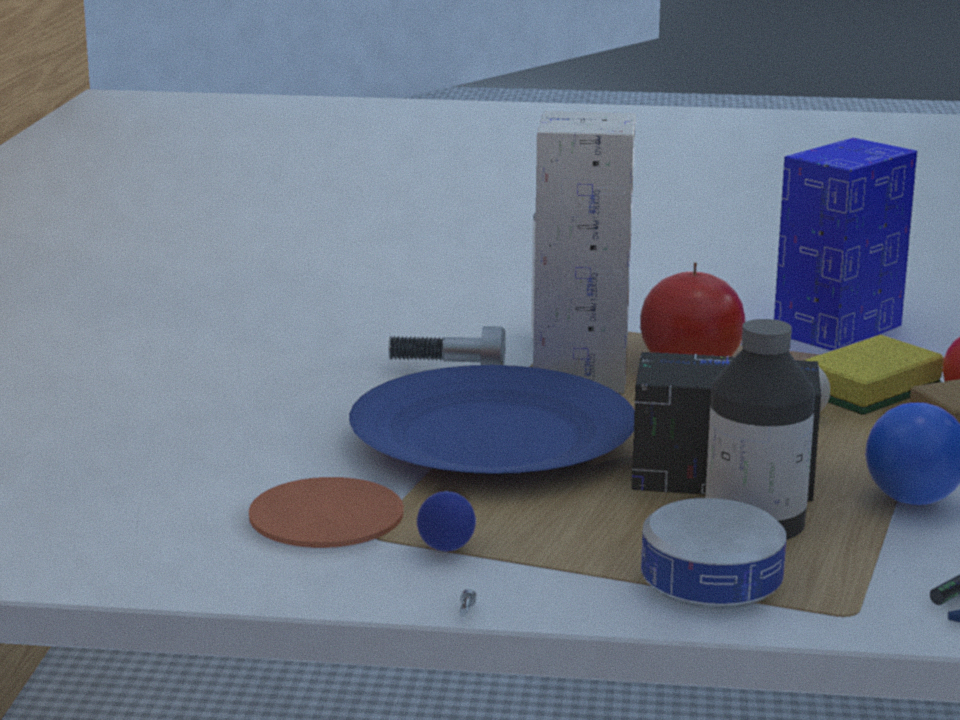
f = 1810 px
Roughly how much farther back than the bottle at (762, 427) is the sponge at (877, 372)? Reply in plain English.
237 mm more distance.

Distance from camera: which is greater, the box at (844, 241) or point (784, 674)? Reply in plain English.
The box at (844, 241).

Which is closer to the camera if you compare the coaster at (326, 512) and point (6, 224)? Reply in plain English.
It looks like the coaster at (326, 512) is nearer.

